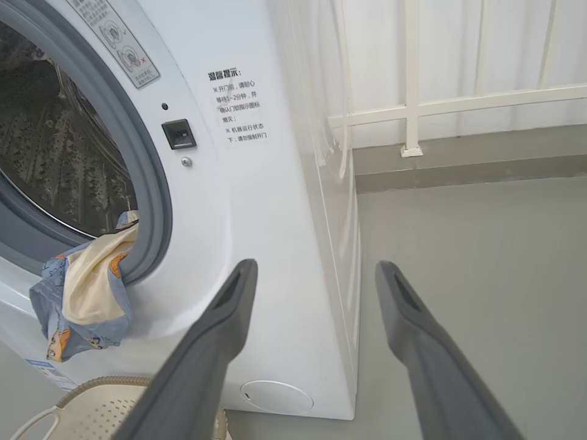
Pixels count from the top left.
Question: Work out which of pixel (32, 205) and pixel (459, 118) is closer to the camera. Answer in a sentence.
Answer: Pixel (32, 205) is the nearer one.

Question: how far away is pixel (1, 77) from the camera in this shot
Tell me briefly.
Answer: Roughly 0.419 meters from the viewpoint.

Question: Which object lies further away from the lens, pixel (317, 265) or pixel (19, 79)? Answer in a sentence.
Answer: The farther one is pixel (19, 79).

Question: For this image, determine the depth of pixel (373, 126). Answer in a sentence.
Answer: I'd estimate 1.024 meters.

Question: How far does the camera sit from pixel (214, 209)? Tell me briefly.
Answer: Depth: 0.273 meters.

